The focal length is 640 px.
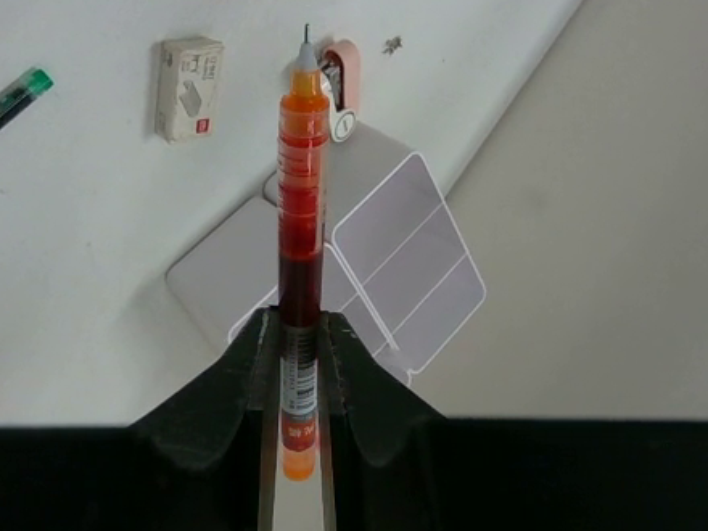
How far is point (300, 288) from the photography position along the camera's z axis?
134 mm

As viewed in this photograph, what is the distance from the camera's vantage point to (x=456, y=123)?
631 mm

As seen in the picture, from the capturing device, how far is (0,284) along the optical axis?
0.321 meters

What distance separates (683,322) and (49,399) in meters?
0.534

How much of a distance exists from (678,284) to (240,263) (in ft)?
1.374

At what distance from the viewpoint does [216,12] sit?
33.2 cm

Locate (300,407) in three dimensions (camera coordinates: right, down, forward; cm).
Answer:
(-1.3, 3.3, 14.7)

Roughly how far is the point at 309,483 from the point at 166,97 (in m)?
0.502

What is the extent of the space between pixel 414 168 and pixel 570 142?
28.5cm

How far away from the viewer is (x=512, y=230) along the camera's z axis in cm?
68.0

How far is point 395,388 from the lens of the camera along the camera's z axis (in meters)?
0.096

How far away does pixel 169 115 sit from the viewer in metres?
0.331

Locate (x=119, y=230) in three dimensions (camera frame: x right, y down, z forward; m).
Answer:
(-0.139, -0.020, 0.366)

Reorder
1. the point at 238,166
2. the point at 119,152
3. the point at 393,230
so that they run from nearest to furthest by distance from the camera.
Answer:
the point at 119,152, the point at 238,166, the point at 393,230

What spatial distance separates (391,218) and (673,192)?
1.042ft

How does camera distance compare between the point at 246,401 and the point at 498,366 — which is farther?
the point at 498,366

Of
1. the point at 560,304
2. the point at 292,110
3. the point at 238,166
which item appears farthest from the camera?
the point at 560,304

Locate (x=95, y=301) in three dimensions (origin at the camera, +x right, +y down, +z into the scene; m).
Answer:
(-0.161, 0.023, 0.384)

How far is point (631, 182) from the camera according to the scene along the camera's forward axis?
643mm

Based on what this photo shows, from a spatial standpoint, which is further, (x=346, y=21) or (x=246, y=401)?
(x=346, y=21)

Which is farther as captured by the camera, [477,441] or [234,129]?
[234,129]

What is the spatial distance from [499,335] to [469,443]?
644 mm

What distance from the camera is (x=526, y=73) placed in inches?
27.36
